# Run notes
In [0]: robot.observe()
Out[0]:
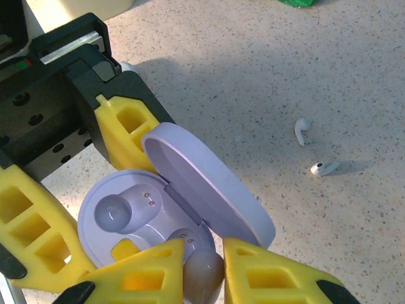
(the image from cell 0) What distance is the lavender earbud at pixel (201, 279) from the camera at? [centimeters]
8.5 cm
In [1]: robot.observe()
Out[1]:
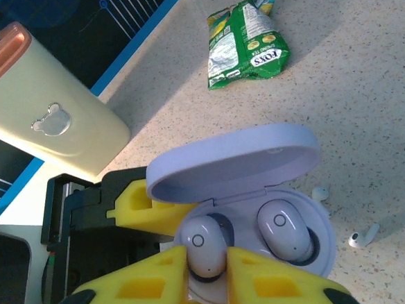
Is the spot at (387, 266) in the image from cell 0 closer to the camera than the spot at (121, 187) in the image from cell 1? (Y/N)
N
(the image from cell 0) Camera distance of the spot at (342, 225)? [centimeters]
27.3 cm
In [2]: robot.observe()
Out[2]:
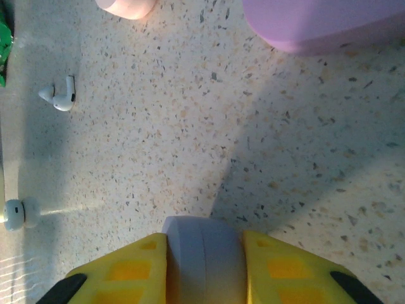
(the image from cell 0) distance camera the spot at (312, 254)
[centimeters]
26.5 cm
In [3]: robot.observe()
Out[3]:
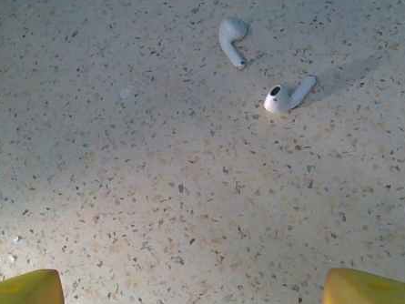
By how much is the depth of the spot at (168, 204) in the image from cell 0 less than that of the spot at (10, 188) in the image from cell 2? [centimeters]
32.9 cm
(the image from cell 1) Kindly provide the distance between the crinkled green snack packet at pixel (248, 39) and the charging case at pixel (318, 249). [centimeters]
37.4 cm
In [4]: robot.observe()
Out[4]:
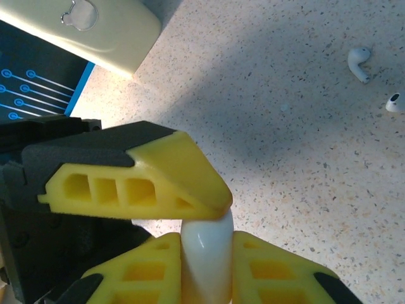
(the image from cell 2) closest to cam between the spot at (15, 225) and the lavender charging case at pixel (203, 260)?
The lavender charging case at pixel (203, 260)
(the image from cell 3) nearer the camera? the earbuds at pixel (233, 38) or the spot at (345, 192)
The spot at (345, 192)
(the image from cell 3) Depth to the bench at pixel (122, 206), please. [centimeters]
20.1 cm
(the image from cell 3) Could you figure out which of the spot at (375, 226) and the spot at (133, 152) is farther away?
The spot at (133, 152)
